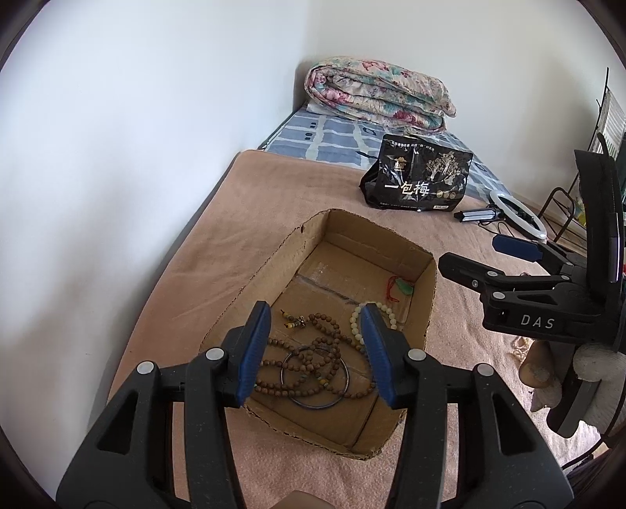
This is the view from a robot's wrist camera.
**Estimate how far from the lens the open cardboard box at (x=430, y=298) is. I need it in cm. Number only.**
24.3

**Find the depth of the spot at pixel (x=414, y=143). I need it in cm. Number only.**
39.0

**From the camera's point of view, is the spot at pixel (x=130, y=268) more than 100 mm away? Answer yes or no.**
yes

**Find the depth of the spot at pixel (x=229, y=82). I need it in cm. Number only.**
37.7

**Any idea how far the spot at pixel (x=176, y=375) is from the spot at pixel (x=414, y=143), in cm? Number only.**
46.4

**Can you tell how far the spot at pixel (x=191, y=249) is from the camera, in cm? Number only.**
31.9

